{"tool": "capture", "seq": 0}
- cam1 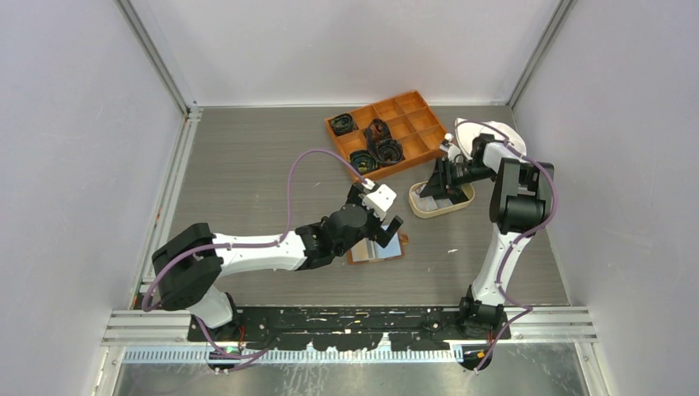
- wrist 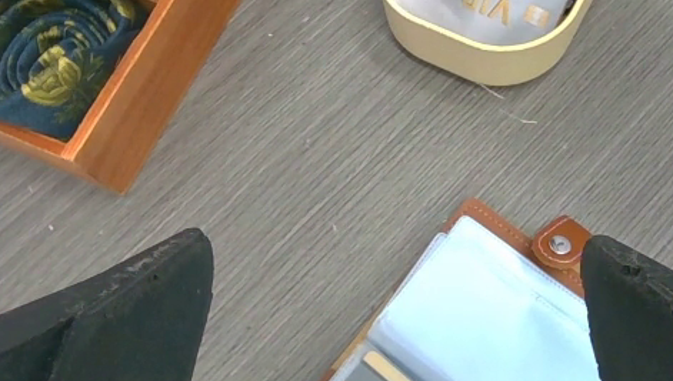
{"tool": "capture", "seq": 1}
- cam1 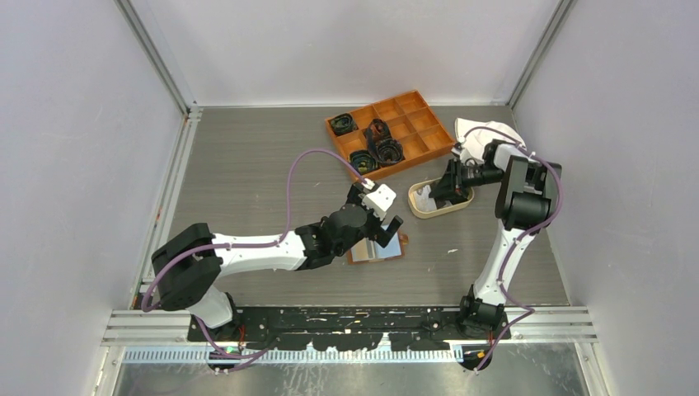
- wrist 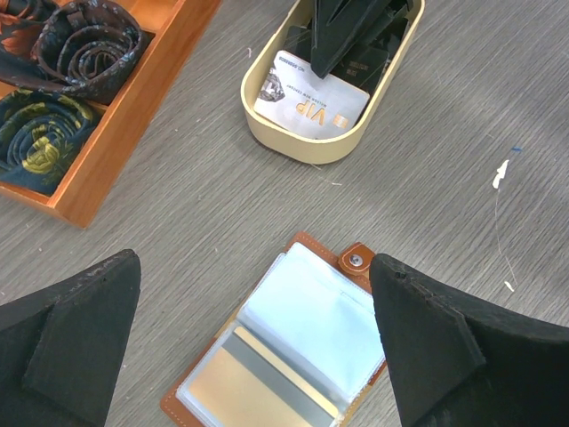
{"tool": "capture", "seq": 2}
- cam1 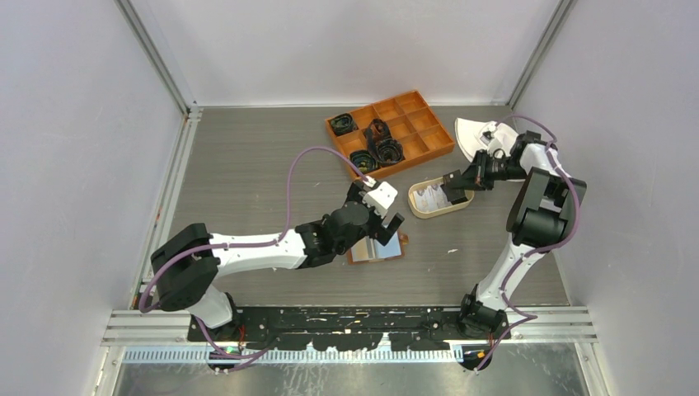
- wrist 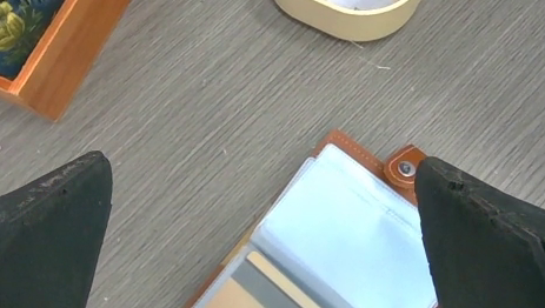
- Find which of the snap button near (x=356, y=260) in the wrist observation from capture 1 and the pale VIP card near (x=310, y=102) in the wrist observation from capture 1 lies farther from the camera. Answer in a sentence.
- Of the snap button near (x=356, y=260) in the wrist observation from capture 1 and the pale VIP card near (x=310, y=102) in the wrist observation from capture 1, the more distant from the viewpoint is the pale VIP card.
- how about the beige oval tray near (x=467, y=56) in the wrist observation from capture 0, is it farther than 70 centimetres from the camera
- No.
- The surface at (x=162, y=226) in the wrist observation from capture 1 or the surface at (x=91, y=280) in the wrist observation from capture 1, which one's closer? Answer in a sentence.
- Of the surface at (x=91, y=280) in the wrist observation from capture 1 and the surface at (x=162, y=226) in the wrist observation from capture 1, the one in front from the camera's view is the surface at (x=91, y=280) in the wrist observation from capture 1.
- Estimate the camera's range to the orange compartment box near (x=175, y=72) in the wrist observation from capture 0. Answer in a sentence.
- Measured from the camera, the orange compartment box near (x=175, y=72) in the wrist observation from capture 0 is 33.0 centimetres away.
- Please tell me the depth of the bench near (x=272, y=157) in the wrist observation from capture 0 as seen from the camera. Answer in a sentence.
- From the lens, the bench near (x=272, y=157) in the wrist observation from capture 0 is about 32.2 centimetres away.
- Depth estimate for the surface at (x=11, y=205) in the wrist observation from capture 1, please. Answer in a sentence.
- The surface at (x=11, y=205) in the wrist observation from capture 1 sits 31.7 centimetres from the camera.
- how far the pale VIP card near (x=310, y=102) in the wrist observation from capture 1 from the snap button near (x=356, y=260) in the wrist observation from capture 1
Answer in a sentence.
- The pale VIP card near (x=310, y=102) in the wrist observation from capture 1 and the snap button near (x=356, y=260) in the wrist observation from capture 1 are 13.9 centimetres apart.
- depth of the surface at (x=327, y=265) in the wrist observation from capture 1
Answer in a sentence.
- Along the camera's viewing axis, the surface at (x=327, y=265) in the wrist observation from capture 1 is 27.8 centimetres out.
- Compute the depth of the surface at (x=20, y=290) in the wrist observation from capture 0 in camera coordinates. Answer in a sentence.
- Judging by eye, the surface at (x=20, y=290) in the wrist observation from capture 0 is 32.3 centimetres from the camera.
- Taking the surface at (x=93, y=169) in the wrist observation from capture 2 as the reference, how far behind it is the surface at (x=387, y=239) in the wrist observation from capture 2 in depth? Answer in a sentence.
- The extra depth of the surface at (x=387, y=239) in the wrist observation from capture 2 over the surface at (x=93, y=169) in the wrist observation from capture 2 is 13.8 centimetres.
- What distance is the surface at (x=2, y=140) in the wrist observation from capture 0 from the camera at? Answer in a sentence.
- Along the camera's viewing axis, the surface at (x=2, y=140) in the wrist observation from capture 0 is 31.7 centimetres out.
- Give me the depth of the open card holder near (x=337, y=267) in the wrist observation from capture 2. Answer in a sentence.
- The open card holder near (x=337, y=267) in the wrist observation from capture 2 appears at a camera distance of 27.2 centimetres.
